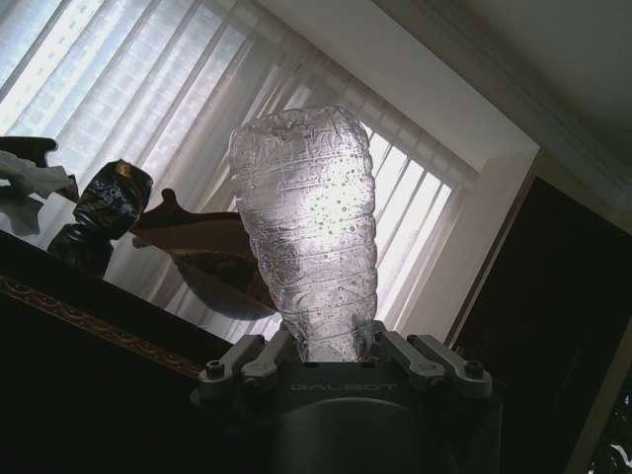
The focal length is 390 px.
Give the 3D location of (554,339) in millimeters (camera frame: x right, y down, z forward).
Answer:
(1163, 479, 1834)

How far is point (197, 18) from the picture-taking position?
2.110m

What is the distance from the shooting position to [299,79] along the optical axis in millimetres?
2224

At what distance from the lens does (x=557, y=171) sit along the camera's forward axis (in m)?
1.948

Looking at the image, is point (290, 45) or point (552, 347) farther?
point (290, 45)

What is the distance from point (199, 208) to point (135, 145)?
1.497 feet

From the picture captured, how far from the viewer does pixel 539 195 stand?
1.859 meters

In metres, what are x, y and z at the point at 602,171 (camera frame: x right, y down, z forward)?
(1.549, -0.363, 2.035)

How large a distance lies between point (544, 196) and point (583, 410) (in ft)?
3.402

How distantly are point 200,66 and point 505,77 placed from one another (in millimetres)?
1561

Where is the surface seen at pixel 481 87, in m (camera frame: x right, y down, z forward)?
(0.795, -0.714, 1.798)

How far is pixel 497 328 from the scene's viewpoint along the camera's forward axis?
1802 millimetres

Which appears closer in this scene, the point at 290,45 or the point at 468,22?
the point at 468,22

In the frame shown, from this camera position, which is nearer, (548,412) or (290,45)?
(548,412)

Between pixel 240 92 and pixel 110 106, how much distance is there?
677 millimetres

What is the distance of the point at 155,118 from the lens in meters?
2.030

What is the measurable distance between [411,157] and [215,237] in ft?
4.751

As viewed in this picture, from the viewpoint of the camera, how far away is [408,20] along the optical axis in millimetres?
1666

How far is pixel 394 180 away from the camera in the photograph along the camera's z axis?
2.484 meters

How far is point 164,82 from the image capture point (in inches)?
80.77

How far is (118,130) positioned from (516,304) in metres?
2.160
